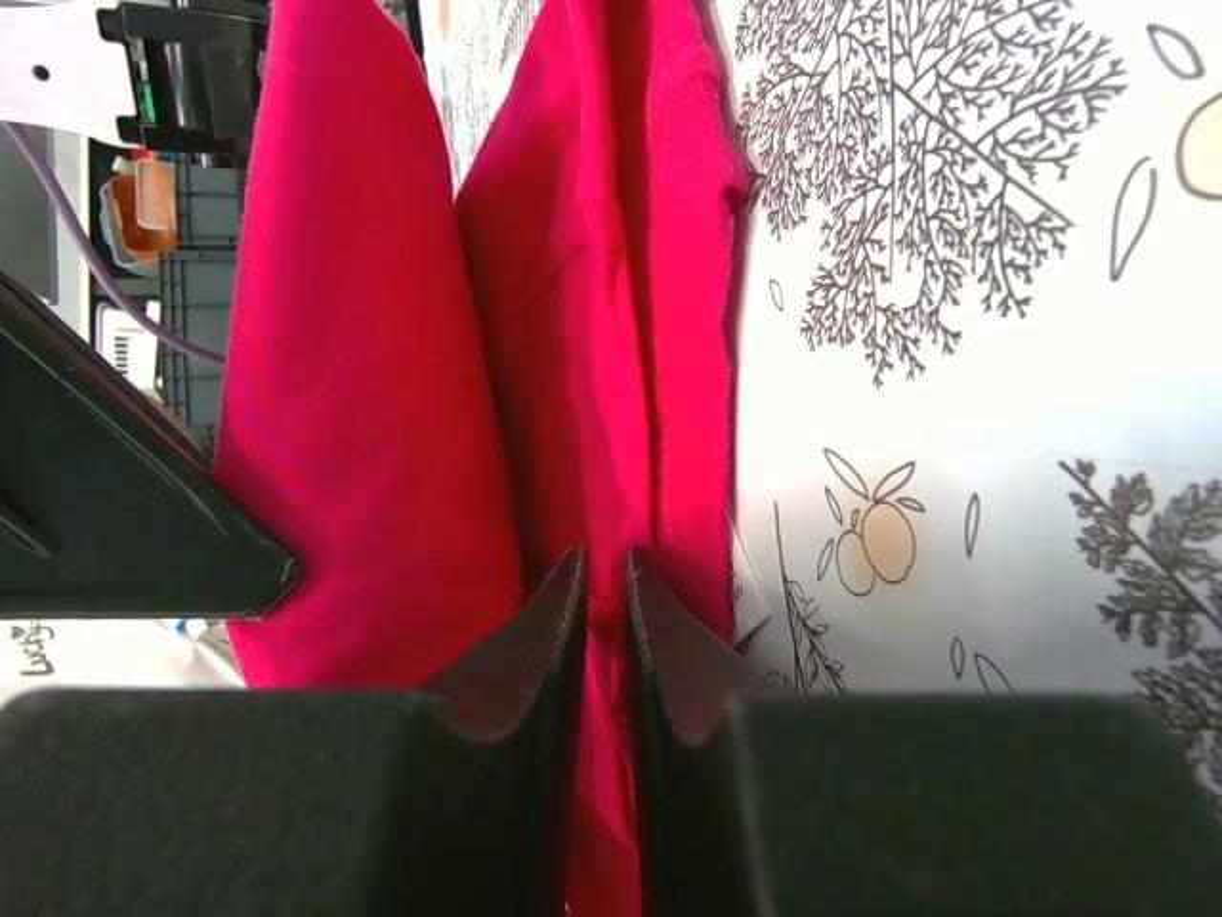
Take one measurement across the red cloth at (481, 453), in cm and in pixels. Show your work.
Real size ≈ 8.7 cm
Endpoints: (220, 446), (728, 461)
Apparent size = √((728 − 220)² + (461 − 446)²) = 508 px
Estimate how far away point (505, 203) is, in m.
0.18
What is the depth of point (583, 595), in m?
0.13
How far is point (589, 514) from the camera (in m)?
0.16
